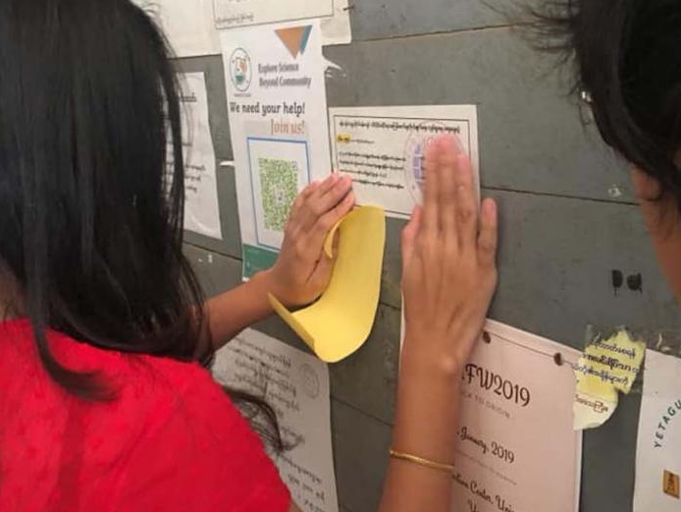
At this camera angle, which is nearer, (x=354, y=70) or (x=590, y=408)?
(x=590, y=408)

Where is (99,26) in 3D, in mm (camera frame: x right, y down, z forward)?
(-172, -164, 604)

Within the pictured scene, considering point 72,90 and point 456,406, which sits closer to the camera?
point 72,90

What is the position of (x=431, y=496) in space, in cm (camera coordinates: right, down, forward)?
(7, 19, 69)

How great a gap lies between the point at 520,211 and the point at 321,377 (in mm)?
386

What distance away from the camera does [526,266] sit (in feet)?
2.27

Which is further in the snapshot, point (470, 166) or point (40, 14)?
point (470, 166)

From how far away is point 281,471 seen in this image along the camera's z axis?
111 cm

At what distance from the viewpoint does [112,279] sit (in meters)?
0.64

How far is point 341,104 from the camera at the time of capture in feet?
2.74

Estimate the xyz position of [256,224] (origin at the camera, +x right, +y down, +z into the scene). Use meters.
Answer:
(-0.10, -0.04, 1.02)

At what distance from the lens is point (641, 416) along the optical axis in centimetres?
63

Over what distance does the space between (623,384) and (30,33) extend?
496 millimetres

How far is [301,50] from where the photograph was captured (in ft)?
2.85

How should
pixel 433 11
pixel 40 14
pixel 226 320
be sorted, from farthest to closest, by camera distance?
pixel 226 320
pixel 433 11
pixel 40 14

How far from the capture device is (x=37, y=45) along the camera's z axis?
58 cm

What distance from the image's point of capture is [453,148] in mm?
712

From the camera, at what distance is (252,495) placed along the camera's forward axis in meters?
0.58

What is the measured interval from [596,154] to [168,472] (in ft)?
1.20

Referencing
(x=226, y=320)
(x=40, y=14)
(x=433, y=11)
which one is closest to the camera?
(x=40, y=14)

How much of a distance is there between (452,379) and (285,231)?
0.94 feet

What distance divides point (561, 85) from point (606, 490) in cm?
32

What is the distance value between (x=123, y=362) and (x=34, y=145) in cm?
16
